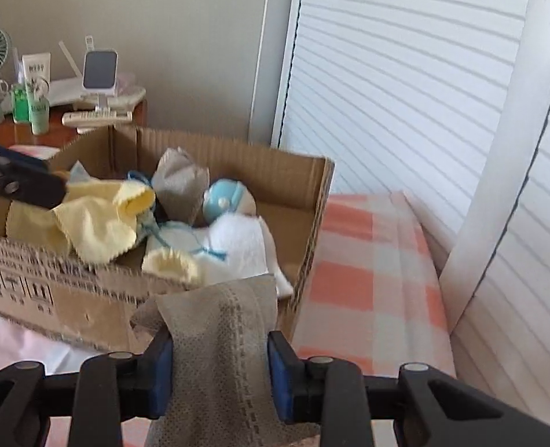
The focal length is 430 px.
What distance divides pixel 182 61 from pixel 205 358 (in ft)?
3.213

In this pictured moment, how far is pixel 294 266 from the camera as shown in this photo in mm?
359

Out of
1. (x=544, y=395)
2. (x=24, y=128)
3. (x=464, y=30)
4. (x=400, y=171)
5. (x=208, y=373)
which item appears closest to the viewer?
(x=208, y=373)

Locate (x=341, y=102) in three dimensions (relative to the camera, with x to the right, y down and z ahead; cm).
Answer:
(12.2, -21.6, 75.1)

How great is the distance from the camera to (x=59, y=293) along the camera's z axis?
0.248 meters

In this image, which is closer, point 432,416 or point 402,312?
point 432,416

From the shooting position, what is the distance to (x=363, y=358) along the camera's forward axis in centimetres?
30.7

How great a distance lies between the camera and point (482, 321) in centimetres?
36.7

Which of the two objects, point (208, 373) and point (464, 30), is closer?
point (208, 373)

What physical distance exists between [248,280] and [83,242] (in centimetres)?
19.6

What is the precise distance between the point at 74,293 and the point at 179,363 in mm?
140

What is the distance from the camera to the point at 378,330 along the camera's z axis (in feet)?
1.098

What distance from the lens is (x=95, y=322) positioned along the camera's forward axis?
0.254 m

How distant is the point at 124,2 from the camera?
0.873m

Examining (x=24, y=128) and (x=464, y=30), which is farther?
(x=24, y=128)

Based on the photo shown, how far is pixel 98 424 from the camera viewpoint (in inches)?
2.68

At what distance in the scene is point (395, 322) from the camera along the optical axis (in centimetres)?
34.7

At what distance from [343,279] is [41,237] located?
26.3 centimetres

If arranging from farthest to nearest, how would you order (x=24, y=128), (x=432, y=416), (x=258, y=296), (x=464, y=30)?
(x=24, y=128), (x=464, y=30), (x=258, y=296), (x=432, y=416)

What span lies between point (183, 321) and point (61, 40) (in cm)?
98.0

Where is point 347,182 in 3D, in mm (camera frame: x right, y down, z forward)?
(124, -70, 736)

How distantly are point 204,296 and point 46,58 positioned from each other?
27.87 inches

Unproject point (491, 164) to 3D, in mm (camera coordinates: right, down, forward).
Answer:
(197, -54, 354)
